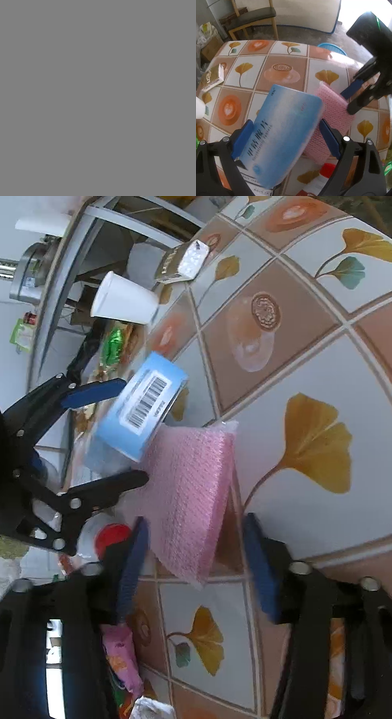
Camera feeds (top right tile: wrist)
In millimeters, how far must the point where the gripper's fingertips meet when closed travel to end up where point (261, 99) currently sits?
68

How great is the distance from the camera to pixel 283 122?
3.94 inches

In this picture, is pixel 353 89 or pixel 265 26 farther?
pixel 265 26

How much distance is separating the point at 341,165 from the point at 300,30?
1.314 m

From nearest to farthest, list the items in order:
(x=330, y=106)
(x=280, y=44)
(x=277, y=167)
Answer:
(x=277, y=167), (x=330, y=106), (x=280, y=44)

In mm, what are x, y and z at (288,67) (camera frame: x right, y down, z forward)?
(-11, -66, 190)

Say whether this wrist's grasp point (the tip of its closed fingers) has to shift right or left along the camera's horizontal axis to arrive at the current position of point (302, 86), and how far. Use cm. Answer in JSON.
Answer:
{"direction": "right", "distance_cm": 2.7}

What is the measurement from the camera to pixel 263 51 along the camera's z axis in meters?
0.212

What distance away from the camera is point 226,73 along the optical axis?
19.3 cm

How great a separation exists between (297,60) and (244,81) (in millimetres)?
127

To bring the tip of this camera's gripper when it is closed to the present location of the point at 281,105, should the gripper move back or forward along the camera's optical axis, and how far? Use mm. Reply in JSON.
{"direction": "back", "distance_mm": 23}

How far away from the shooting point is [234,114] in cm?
15.7

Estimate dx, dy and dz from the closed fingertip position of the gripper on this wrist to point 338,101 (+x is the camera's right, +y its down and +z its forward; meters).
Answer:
(0.081, -0.026, 0.005)

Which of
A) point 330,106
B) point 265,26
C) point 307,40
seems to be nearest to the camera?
point 330,106

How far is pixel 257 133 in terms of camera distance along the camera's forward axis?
10.3 centimetres

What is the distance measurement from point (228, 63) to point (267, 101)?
20.3 centimetres

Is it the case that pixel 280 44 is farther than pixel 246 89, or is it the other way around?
pixel 280 44

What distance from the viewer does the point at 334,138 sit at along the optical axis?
0.075 meters

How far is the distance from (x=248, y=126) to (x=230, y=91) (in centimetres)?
13.0

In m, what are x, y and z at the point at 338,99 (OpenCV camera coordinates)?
(0.071, 0.003, 0.137)

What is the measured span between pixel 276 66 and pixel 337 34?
4.417 ft

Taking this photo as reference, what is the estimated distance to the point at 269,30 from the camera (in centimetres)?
99.6

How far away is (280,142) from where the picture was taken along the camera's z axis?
0.304 feet

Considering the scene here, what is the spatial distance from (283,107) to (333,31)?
1.352 metres

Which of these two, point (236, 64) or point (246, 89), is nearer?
point (246, 89)

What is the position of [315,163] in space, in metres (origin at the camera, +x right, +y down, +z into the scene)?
(0.039, 0.111, 0.127)

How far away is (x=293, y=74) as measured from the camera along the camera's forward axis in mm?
184
